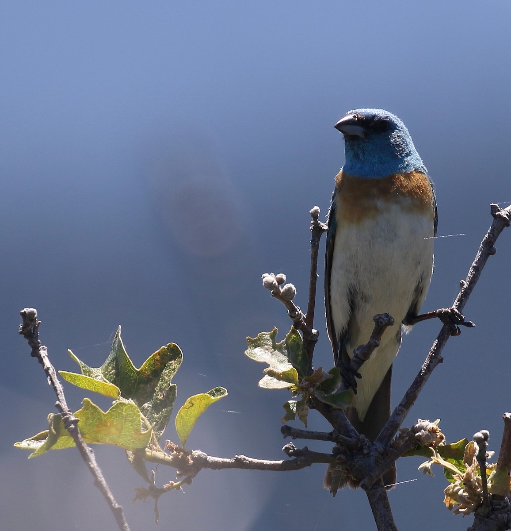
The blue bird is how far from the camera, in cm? 28.8
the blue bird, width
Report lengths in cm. 3.6
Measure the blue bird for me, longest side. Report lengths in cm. 13.0
